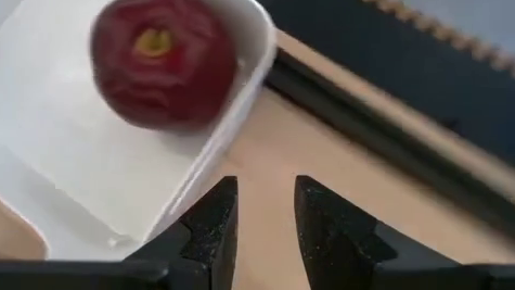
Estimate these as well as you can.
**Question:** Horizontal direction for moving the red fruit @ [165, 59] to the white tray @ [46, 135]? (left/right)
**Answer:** left

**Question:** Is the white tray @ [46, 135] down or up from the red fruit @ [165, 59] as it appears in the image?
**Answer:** down

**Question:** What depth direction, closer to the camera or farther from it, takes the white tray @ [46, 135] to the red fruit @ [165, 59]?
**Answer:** closer

